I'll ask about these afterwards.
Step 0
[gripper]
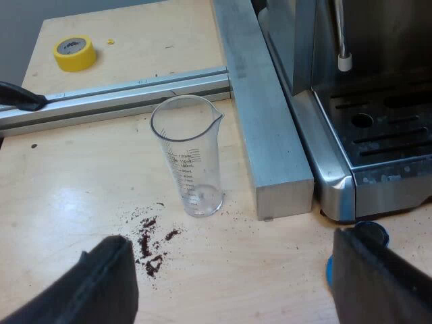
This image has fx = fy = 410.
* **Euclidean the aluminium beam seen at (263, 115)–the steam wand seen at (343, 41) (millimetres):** 99
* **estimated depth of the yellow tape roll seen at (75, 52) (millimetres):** 576
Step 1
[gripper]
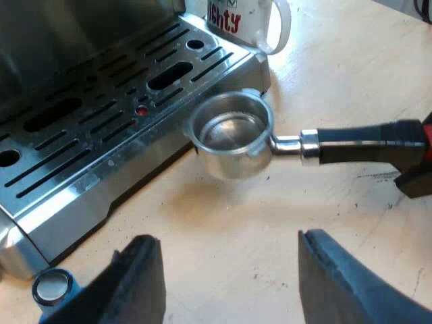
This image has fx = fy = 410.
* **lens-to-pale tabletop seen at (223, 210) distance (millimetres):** 374
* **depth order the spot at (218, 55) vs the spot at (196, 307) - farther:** spot at (218, 55)
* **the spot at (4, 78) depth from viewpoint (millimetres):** 358
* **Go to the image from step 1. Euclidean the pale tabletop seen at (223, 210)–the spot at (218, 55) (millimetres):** 168
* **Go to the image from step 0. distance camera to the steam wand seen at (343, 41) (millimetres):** 374
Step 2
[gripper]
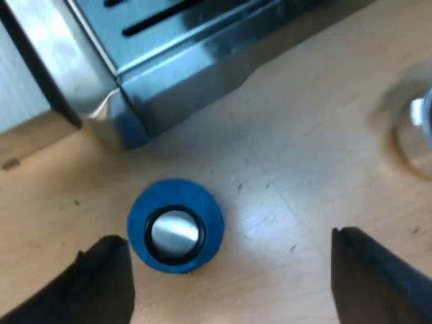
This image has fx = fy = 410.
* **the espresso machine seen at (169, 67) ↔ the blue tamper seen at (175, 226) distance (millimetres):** 80
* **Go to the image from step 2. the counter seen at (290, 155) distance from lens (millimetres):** 254
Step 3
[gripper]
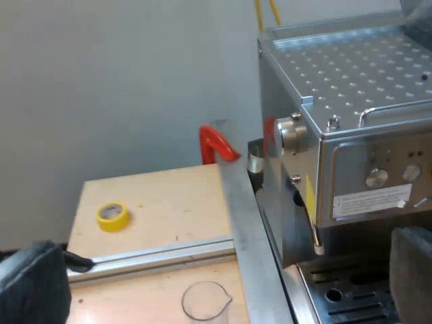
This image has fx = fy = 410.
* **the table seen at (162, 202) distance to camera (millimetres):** 784
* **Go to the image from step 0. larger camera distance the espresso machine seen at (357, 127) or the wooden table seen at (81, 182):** wooden table
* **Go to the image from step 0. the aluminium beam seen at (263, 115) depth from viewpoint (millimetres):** 408
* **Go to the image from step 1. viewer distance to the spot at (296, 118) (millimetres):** 457
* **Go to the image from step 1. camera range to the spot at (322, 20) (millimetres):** 592
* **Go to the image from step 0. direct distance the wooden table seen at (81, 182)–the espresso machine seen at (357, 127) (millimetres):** 289
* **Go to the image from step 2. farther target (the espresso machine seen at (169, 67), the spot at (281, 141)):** spot at (281, 141)
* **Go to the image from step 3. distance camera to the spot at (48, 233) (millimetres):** 1035
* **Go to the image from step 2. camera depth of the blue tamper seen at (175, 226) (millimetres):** 213
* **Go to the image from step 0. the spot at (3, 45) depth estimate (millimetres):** 792
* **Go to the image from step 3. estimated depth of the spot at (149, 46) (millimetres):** 808
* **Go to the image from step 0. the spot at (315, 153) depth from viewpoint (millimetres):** 367
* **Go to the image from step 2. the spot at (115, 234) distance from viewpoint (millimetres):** 234
